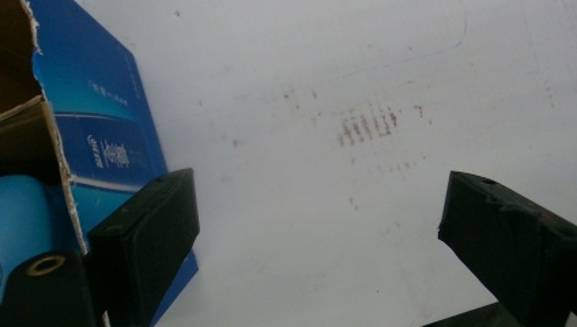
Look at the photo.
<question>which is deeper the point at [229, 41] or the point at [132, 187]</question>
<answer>The point at [229, 41]</answer>
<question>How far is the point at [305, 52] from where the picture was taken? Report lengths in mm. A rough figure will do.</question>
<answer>333 mm</answer>
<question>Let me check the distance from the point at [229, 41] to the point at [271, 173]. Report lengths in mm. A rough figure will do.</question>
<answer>154 mm</answer>
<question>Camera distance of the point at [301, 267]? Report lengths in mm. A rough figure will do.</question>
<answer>329 mm</answer>
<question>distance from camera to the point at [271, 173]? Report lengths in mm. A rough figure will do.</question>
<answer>328 mm</answer>
